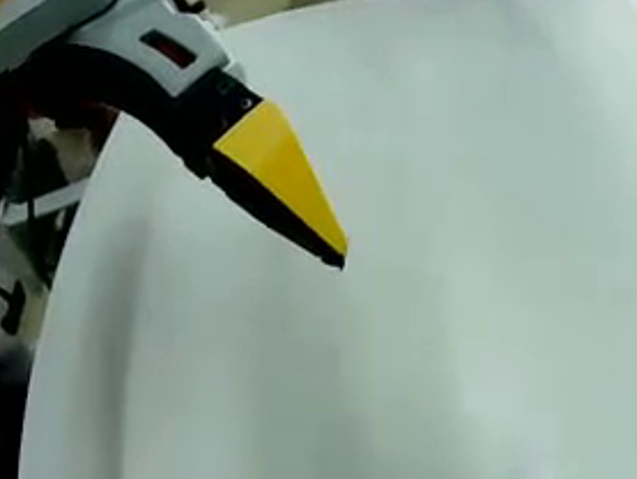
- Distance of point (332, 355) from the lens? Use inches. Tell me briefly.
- From where the picture was taken, point (332, 355) is about 9.0 in away.
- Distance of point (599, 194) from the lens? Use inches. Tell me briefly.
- From where the picture was taken, point (599, 194) is about 9.8 in away.
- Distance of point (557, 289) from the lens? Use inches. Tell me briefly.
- From where the picture was taken, point (557, 289) is about 8.6 in away.
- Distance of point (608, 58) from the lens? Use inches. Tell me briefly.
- From where the picture was taken, point (608, 58) is about 13.3 in away.
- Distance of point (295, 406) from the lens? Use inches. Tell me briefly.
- From where the picture was taken, point (295, 406) is about 8.6 in away.
